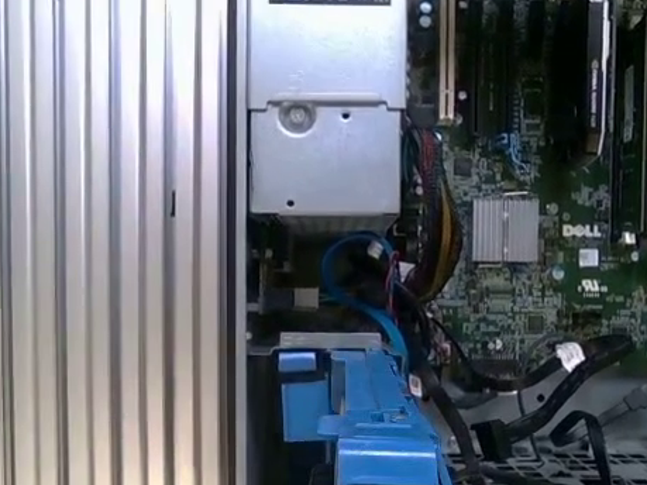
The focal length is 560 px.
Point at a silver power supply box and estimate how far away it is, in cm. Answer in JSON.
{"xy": [326, 86], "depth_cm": 22.9}
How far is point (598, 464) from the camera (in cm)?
30.7
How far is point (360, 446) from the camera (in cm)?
11.7
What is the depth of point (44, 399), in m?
0.402
